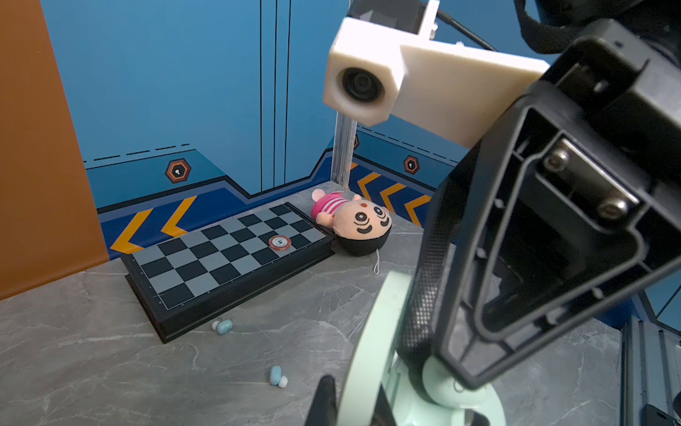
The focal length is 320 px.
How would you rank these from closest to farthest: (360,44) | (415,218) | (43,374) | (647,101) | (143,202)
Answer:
(647,101), (360,44), (43,374), (143,202), (415,218)

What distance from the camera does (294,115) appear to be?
0.764 m

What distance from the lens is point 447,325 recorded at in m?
0.087

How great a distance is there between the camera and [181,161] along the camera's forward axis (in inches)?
23.79

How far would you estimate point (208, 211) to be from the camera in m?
0.685

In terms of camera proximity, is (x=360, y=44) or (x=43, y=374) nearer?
(x=360, y=44)

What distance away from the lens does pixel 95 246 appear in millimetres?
543

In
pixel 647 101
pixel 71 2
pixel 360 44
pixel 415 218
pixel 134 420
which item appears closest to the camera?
pixel 647 101

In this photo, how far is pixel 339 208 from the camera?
0.634m

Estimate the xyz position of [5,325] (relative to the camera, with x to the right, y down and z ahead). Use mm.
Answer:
(-431, 136, 421)

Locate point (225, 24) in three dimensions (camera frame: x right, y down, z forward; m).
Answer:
(-0.204, -0.313, 0.566)

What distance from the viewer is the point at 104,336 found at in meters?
0.425

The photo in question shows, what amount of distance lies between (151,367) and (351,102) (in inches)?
16.22

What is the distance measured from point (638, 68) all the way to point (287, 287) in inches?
19.97

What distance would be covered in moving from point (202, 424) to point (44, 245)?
0.366 metres

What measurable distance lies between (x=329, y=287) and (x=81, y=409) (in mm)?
337

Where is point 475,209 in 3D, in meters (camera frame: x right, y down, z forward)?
(0.043, -0.001, 0.098)

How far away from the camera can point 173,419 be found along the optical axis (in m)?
0.351

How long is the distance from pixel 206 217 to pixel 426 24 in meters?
0.651

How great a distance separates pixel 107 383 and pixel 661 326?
878 millimetres

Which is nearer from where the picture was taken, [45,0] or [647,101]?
[647,101]

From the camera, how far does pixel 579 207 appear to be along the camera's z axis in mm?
100

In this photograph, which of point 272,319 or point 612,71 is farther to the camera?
point 272,319
